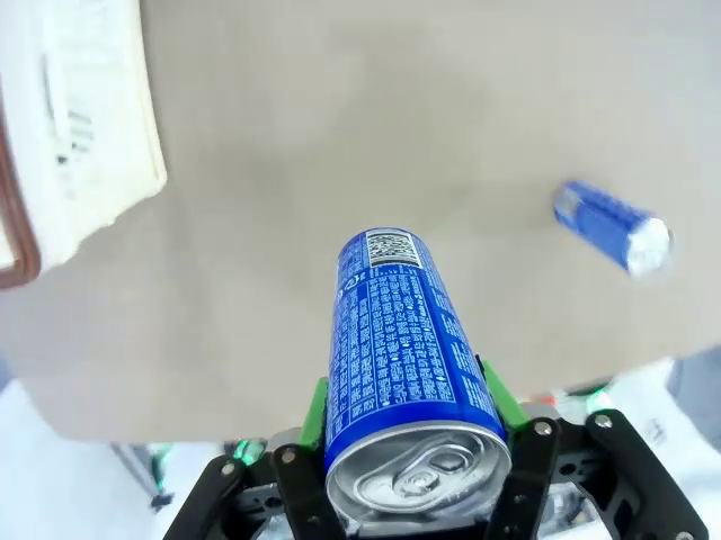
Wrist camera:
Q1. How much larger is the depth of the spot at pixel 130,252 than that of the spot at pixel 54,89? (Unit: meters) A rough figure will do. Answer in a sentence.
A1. The additional distance from the camera to the spot at pixel 130,252, beyond the spot at pixel 54,89, is 0.20 m.

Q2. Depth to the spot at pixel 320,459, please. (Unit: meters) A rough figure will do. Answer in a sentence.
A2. Along the camera's viewing axis, the spot at pixel 320,459 is 0.10 m out.

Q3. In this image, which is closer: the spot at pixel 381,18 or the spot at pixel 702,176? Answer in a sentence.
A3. Between the spot at pixel 381,18 and the spot at pixel 702,176, the lens is nearest to the spot at pixel 381,18.

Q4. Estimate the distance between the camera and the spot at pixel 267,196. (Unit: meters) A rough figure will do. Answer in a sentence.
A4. The z-distance from the camera to the spot at pixel 267,196 is 0.36 m.

